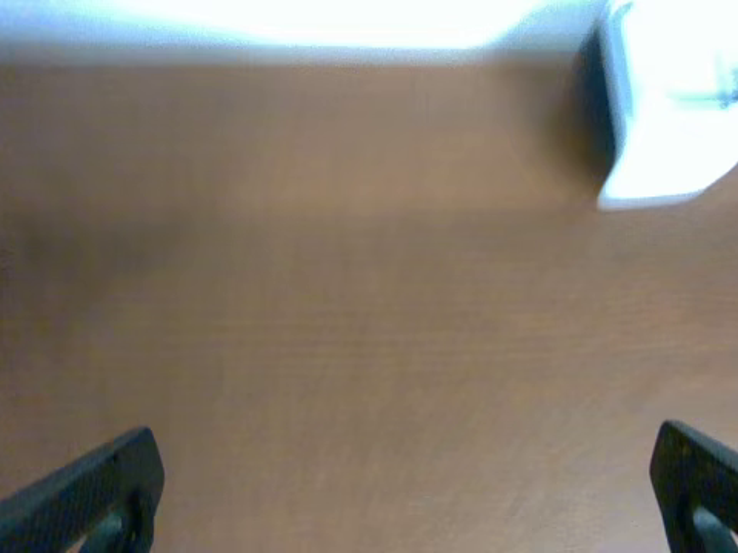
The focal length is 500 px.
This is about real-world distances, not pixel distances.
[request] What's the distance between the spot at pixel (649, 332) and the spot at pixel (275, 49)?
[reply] It's about 33.2 cm.
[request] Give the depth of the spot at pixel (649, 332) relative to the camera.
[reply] It's roughly 30.3 cm from the lens.
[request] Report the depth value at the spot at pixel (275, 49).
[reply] I'd say 38.0 cm.
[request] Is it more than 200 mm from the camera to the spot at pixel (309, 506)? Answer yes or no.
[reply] Yes.
